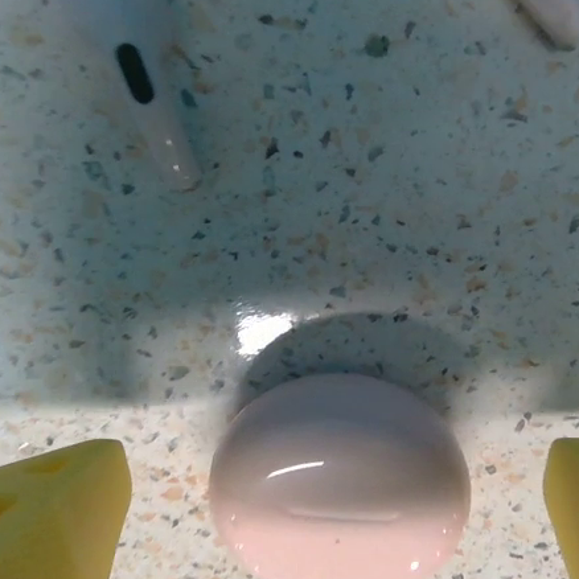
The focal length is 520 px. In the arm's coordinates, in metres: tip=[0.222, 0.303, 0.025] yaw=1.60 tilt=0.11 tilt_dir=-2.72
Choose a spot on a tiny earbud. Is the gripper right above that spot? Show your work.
Tiny earbud: at (113, 4)
Going straight down, the gripper lands at: (336, 465)
Error right in the image ≈ -0.031 m
Error up in the image ≈ 0.076 m
Image right, in the arm's axes = (cos(yaw), sin(yaw)) = (cos(1.60), sin(1.60)) = (-0.029, 1.000)
Image up, in the arm's axes = (-sin(yaw), cos(yaw)) = (-1.000, -0.029)
Move = error right × image right + error up × image up = -0.031 × (-0.029, 1.000) + 0.076 × (-1.000, -0.029) = (-0.075, -0.033) m
Target = tip + move = (0.222, 0.303) + (-0.075, -0.033) = (0.147, 0.270) m
Distance to move = √((-0.075)² + (-0.033)²) = 0.082 m
Lined up (within 0.02 m)? 0.082 ≥ 0.02, so no
